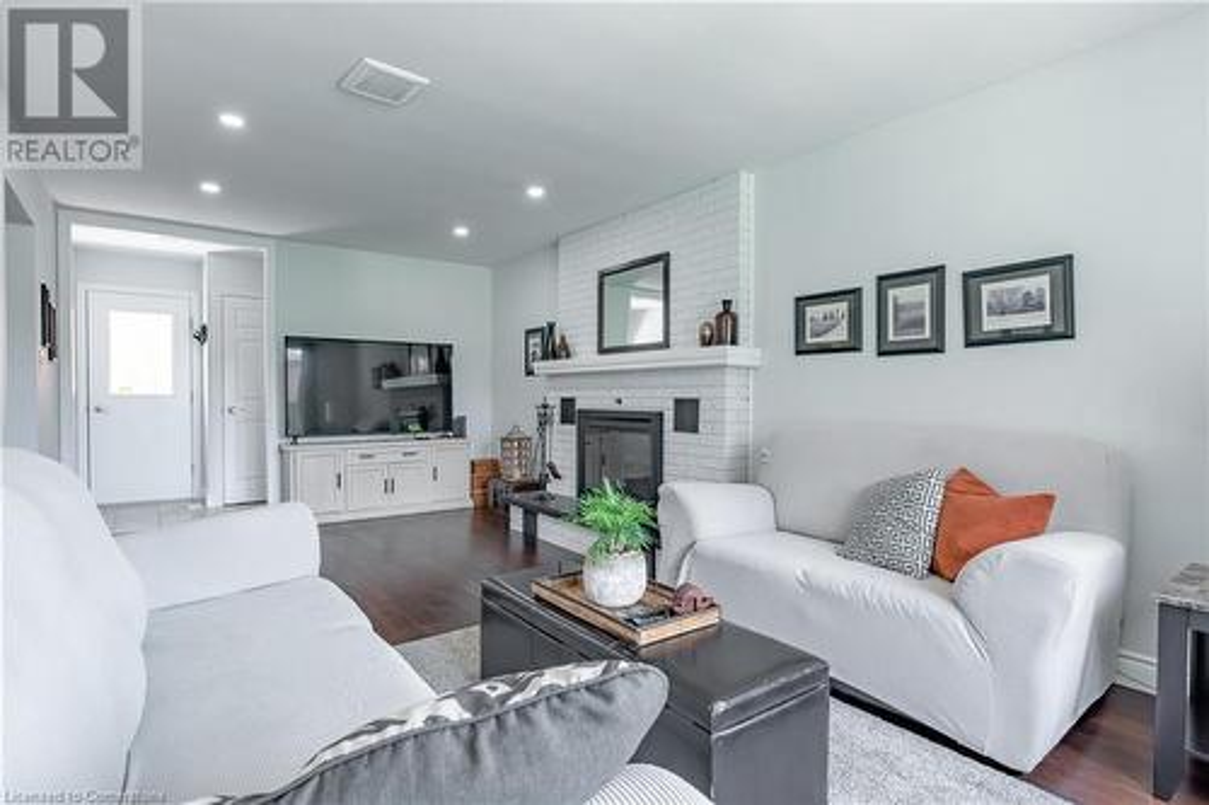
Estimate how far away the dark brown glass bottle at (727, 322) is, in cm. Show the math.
Opposite edges: (726, 299), (726, 345)
Actual size ~ 28.1 cm
Size in pixels = 345 - 299 = 46 px
Focal length ~ 620 px
Distance from the camera = focal length * actual size / size in pixels = 620 * 28.1 / 46 = 378.7 cm
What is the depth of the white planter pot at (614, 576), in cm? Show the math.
Opposite edges: (581, 579), (648, 579)
Actual size ~ 19.3 cm
Size in pixels = 648 - 581 = 67 px
Distance from the camera = focal length * actual size / size in pixels = 620 * 19.3 / 67 = 178.6 cm
